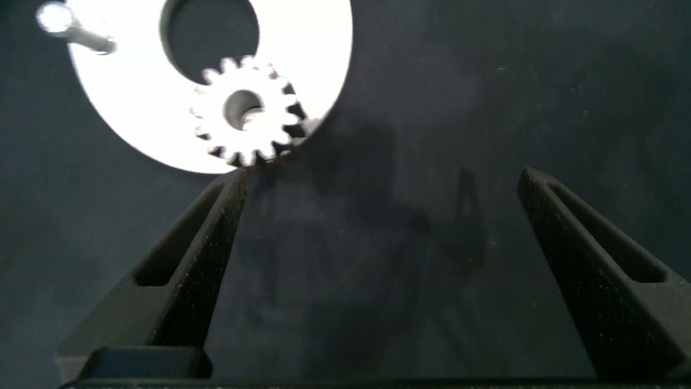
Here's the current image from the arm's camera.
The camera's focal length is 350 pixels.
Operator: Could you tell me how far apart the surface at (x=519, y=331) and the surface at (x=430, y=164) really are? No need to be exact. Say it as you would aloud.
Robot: eleven centimetres
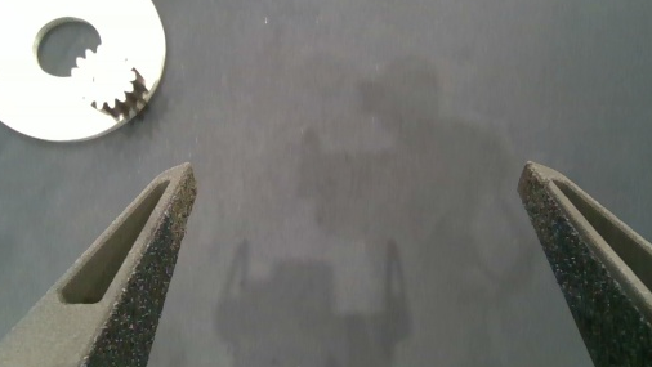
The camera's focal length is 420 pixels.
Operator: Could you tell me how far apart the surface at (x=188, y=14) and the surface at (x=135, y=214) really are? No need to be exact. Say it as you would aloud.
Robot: twenty-six centimetres
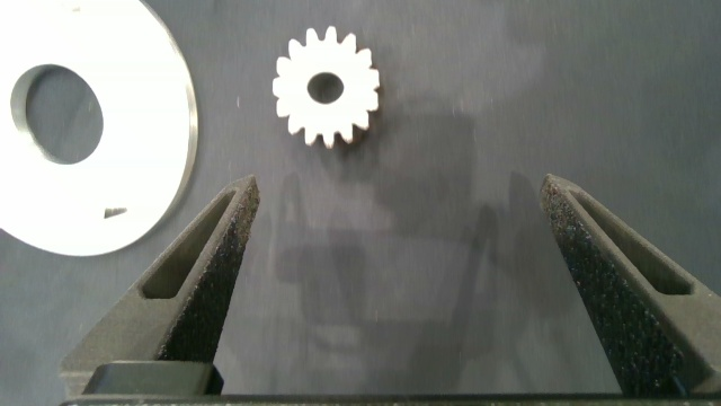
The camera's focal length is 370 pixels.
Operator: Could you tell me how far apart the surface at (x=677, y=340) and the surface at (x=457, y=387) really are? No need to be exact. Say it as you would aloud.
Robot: thirteen centimetres
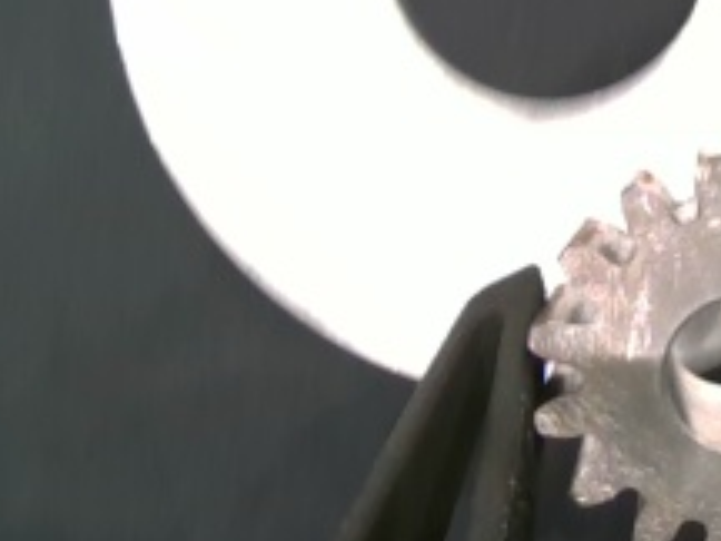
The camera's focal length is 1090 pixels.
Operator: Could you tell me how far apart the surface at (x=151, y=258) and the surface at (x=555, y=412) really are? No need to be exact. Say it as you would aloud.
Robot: eleven centimetres
